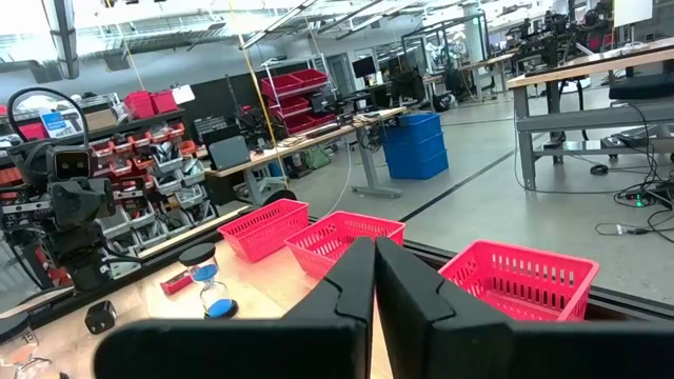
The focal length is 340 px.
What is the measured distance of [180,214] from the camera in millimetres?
2169

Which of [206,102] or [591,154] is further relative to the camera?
[206,102]

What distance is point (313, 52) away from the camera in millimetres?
4784

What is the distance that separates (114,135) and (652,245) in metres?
2.881

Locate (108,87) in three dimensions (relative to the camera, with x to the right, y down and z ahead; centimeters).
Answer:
(-283.8, -128.4, 413.6)

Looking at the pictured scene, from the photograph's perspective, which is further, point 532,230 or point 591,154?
point 591,154

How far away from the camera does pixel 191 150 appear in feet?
7.175

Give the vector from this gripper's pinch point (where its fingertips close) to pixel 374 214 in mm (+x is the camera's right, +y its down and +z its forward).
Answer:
(260, 154, 2624)

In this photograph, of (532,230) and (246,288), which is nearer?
(246,288)

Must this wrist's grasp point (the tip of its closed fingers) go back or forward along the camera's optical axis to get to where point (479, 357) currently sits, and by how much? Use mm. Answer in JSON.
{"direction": "back", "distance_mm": 68}

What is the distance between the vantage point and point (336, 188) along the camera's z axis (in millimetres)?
3560

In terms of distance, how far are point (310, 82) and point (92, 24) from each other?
2433 mm

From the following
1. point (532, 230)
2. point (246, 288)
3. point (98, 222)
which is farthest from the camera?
point (532, 230)

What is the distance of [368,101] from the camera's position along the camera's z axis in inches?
145.56

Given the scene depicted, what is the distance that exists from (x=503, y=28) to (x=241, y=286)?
5184mm

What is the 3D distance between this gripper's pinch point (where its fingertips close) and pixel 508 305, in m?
0.283

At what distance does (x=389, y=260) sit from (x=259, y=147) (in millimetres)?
2590

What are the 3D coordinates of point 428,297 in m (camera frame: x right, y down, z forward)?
(0.017, 0.020, 0.066)

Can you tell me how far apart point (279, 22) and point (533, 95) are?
3.313m

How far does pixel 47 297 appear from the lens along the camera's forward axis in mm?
642

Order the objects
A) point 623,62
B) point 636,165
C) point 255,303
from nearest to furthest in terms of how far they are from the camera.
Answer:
point 255,303 < point 623,62 < point 636,165

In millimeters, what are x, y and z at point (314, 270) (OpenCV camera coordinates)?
(-36, 108, 474)

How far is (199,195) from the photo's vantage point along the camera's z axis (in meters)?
2.160

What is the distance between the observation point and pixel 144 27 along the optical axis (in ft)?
12.993

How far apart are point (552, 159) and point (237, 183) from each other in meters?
2.579

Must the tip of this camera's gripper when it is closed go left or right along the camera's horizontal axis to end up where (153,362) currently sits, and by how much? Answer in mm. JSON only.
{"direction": "left", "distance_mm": 30}

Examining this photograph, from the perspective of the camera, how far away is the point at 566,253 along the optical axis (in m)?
1.643
